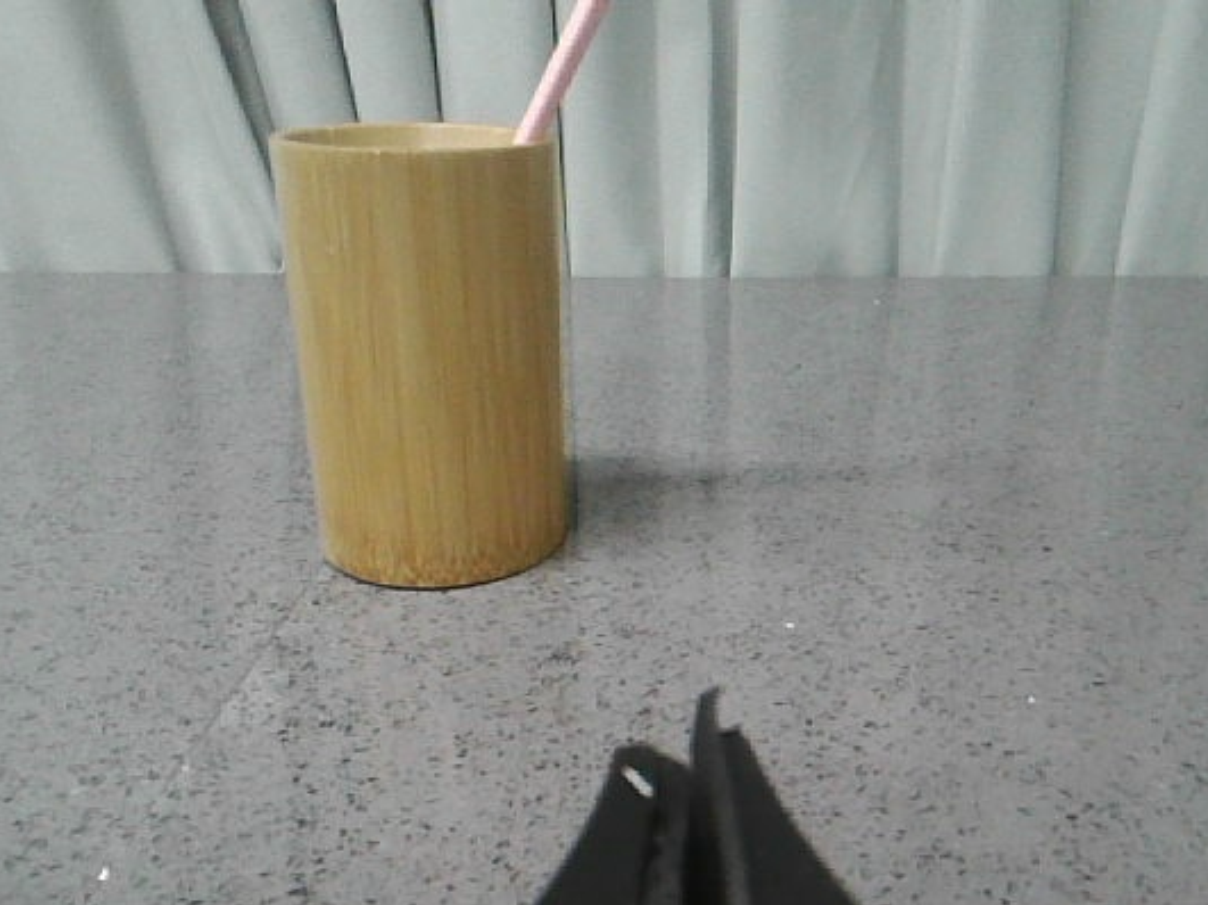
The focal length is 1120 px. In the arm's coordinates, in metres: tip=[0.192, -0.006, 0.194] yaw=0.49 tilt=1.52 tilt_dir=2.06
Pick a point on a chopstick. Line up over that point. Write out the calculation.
Chopstick: at (560, 69)
Going straight down, the gripper lands: below the picture
Error right in the picture: about -0.030 m
Error up in the picture: about 0.254 m
Picture right, in the arm's axes = (cos(yaw), sin(yaw)) = (cos(0.49), sin(0.49)) = (0.882, 0.471)
Picture up, in the arm's axes = (-sin(yaw), cos(yaw)) = (-0.471, 0.882)
Move = error right * picture right + error up * picture up = -0.030 * (0.882, 0.471) + 0.254 * (-0.471, 0.882) = (-0.146, 0.210) m
New position = tip + move = (0.192, -0.006) + (-0.146, 0.210) = (0.046, 0.204) m
Distance to move = sqrt((-0.146)^2 + 0.210^2) = 0.256 m
Already lined up (within 0.02 m)? 0.256 >= 0.02, so no
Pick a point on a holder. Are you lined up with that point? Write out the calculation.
Holder: at (426, 355)
Going straight down, the gripper lands: below the picture
Error right in the picture: about -0.071 m
Error up in the picture: about 0.213 m
Picture right, in the arm's axes = (cos(yaw), sin(yaw)) = (cos(0.49), sin(0.49)) = (0.882, 0.471)
Picture up, in the arm's axes = (-sin(yaw), cos(yaw)) = (-0.471, 0.882)
Move = error right * picture right + error up * picture up = -0.071 * (0.882, 0.471) + 0.213 * (-0.471, 0.882) = (-0.163, 0.154) m
New position = tip + move = (0.192, -0.006) + (-0.163, 0.154) = (0.029, 0.148) m
Distance to move = sqrt((-0.163)^2 + 0.154^2) = 0.224 m
Lined up (within 0.02 m)? 0.224 >= 0.02, so no
